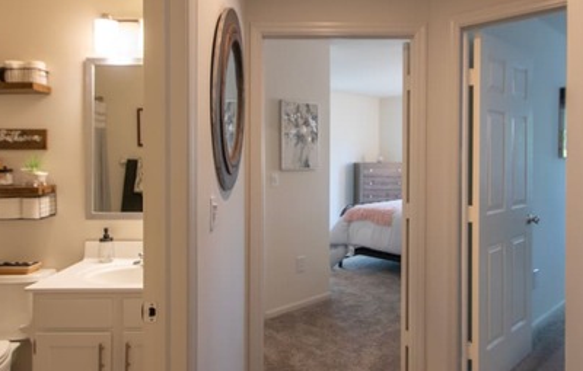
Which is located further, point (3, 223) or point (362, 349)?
point (362, 349)

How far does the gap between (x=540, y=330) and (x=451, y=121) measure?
1.96 metres

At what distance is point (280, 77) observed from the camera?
3.93 m

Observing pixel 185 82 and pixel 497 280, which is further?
pixel 497 280

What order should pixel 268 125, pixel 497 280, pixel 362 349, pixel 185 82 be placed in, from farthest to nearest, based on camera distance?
pixel 268 125 → pixel 362 349 → pixel 497 280 → pixel 185 82

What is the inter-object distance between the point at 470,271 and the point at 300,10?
1.70m

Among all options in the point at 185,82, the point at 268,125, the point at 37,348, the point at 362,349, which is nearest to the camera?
the point at 185,82

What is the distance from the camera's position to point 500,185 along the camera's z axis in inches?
98.5

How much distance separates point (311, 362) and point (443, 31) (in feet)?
7.13

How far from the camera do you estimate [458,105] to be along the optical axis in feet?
7.50

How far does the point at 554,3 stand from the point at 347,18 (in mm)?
1030

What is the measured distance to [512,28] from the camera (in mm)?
2666

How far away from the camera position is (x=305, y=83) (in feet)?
13.5

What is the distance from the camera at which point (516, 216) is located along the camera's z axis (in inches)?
104

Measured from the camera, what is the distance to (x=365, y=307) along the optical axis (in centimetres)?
401

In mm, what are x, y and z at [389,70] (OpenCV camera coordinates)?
(1256, -1453, 5623)

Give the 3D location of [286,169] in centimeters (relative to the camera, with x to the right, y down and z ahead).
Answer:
(-3, -14, 398)

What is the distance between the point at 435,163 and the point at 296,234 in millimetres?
1865

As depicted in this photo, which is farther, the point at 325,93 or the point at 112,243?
the point at 325,93

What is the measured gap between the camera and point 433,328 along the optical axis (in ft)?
7.97

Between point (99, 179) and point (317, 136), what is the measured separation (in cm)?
209

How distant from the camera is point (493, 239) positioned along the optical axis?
8.02ft

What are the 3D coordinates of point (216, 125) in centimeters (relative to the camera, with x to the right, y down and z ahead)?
(-25, -21, 163)
